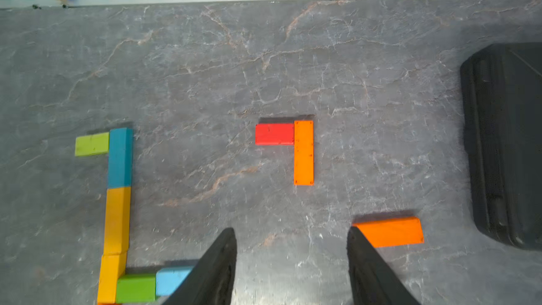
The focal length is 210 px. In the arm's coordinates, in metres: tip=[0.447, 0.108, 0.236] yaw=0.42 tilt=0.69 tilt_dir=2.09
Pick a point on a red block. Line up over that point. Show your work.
Red block: at (271, 133)
Going straight down, the gripper lands at: (305, 196)
Error right in the image ≈ -0.052 m
Error up in the image ≈ 0.088 m
Image right, in the arm's axes = (cos(yaw), sin(yaw)) = (cos(0.42), sin(0.42)) = (0.913, 0.408)
Image up, in the arm's axes = (-sin(yaw), cos(yaw)) = (-0.408, 0.913)
Move = error right * image right + error up * image up = -0.052 * (0.913, 0.408) + 0.088 * (-0.408, 0.913) = (-0.083, 0.059) m
Target = tip + move = (0.447, 0.108) + (-0.083, 0.059) = (0.364, 0.167) m
Distance to move = sqrt((-0.083)^2 + 0.059^2) = 0.102 m
Already lined up (within 0.02 m)? 0.102 >= 0.02, so no
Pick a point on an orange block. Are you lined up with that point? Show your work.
Orange block: at (391, 233)
Going straight down, the gripper lands at: (305, 196)
Error right in the image ≈ 0.117 m
Error up in the image ≈ -0.042 m
Image right, in the arm's axes = (cos(yaw), sin(yaw)) = (cos(0.42), sin(0.42)) = (0.913, 0.408)
Image up, in the arm's axes = (-sin(yaw), cos(yaw)) = (-0.408, 0.913)
Move = error right * image right + error up * image up = 0.117 * (0.913, 0.408) + (-0.042) * (-0.408, 0.913) = (0.124, 0.009) m
Target = tip + move = (0.447, 0.108) + (0.124, 0.009) = (0.571, 0.117) m
Distance to move = sqrt(0.124^2 + 0.009^2) = 0.124 m
Lined up (within 0.02 m)? 0.124 >= 0.02, so no
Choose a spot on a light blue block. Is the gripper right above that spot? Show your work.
Light blue block: at (120, 136)
Going straight down, the gripper lands at: (305, 196)
Error right in the image ≈ -0.303 m
Error up in the image ≈ 0.087 m
Image right, in the arm's axes = (cos(yaw), sin(yaw)) = (cos(0.42), sin(0.42)) = (0.913, 0.408)
Image up, in the arm's axes = (-sin(yaw), cos(yaw)) = (-0.408, 0.913)
Move = error right * image right + error up * image up = -0.303 * (0.913, 0.408) + 0.087 * (-0.408, 0.913) = (-0.312, -0.044) m
Target = tip + move = (0.447, 0.108) + (-0.312, -0.044) = (0.135, 0.064) m
Distance to move = sqrt((-0.312)^2 + (-0.044)^2) = 0.315 m
Lined up (within 0.02 m)? 0.315 >= 0.02, so no
